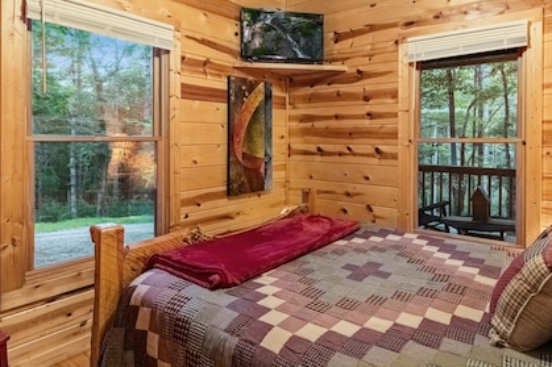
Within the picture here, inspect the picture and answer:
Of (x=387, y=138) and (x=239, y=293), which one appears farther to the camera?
(x=387, y=138)

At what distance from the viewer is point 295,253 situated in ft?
6.41

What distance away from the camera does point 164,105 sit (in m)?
2.79

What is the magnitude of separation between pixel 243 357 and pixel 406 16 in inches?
111

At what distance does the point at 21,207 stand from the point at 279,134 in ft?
7.15

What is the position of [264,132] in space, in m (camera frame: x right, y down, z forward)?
(-0.10, -0.51, 3.51)

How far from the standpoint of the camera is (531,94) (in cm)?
231

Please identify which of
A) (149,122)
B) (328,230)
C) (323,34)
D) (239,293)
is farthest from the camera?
(323,34)

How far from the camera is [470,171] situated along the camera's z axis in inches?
118

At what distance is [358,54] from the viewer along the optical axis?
3206 millimetres

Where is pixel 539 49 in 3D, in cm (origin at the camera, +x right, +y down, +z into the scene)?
(183, -93, 224)

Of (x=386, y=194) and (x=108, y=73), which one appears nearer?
(x=108, y=73)

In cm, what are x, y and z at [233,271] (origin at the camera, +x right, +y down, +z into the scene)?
(-17, 37, 166)

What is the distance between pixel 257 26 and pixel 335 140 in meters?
1.27

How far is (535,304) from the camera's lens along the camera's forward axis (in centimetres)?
100

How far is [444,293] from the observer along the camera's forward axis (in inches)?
57.8

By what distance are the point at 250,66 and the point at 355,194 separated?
1.51 m

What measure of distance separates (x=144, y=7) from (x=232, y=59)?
838mm

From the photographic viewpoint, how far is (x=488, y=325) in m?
1.19

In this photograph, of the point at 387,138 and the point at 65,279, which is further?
the point at 387,138

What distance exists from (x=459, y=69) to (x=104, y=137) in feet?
8.94

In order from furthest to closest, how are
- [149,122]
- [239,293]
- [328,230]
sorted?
1. [149,122]
2. [328,230]
3. [239,293]

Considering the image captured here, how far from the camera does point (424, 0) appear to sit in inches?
108
